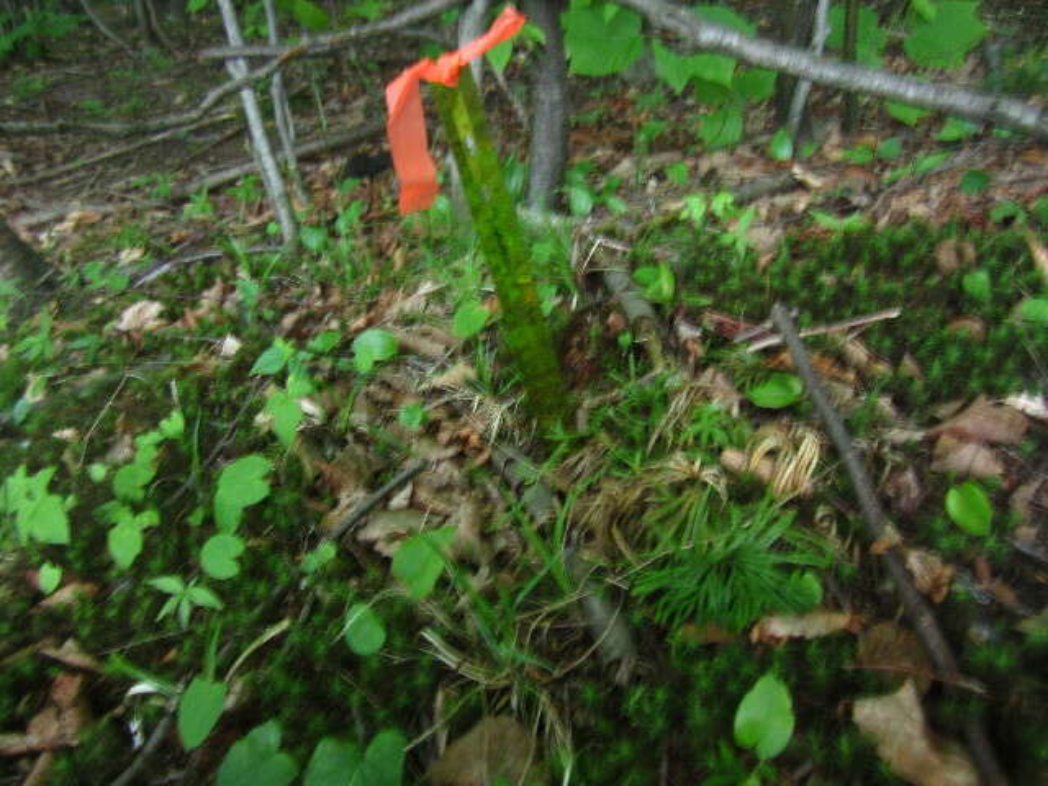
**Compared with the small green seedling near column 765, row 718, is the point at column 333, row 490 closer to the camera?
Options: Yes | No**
No

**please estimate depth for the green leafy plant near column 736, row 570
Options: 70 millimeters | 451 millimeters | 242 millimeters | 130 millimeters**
451 millimeters

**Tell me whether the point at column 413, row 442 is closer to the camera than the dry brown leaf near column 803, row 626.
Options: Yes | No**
No

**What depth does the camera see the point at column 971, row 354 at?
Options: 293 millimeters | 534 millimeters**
534 millimeters

